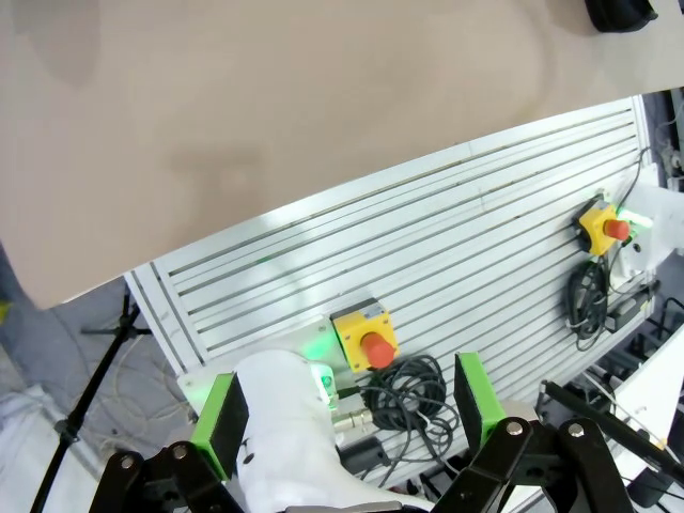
Of point (403, 338) and point (312, 58), the more remote from the camera is point (403, 338).
Seen from the camera, the slotted metal plate at (449, 258) lies at a depth of 59.6 cm.
The distance from the camera to point (633, 15) is 33.9 cm.
Point (593, 271) appears at a camera distance of 67.6 cm.
The camera sees point (309, 210) at a depth of 51.5 cm.
A string stretched from the slotted metal plate at (449, 258) to point (632, 414) would measure 70.8 cm.
